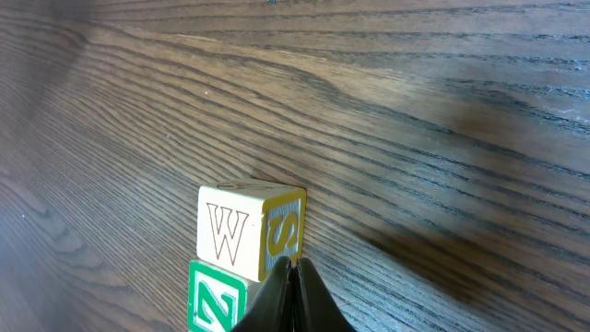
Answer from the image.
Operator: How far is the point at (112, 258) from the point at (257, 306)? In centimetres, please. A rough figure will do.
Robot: Approximately 19 cm.
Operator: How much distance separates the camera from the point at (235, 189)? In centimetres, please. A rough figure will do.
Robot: Approximately 11 cm.
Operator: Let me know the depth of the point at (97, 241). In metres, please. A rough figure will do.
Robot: Approximately 0.22 m.
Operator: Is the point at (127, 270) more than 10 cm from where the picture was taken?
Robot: Yes.
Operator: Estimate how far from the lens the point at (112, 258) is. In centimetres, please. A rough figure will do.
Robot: Approximately 21 cm.
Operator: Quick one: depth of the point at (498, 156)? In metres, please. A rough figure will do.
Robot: Approximately 0.09 m.
